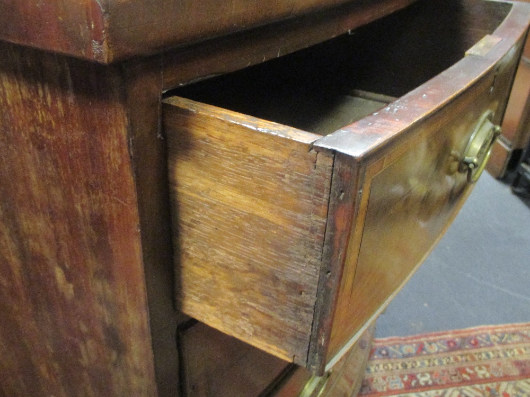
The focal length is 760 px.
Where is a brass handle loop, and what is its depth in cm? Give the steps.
Location: (479, 147)
Opposite edges: (467, 181), (492, 111)
Span in the image = √((492 - 467)² + (181 - 111)²) = 74 px
Physical span ≈ 6.0 cm
Depth = focal length · physical span / span in the image = 760 · 6.0 / 74 = 61.6 cm
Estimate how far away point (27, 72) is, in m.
0.485
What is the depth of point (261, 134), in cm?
44.6
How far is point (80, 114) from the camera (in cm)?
47.9
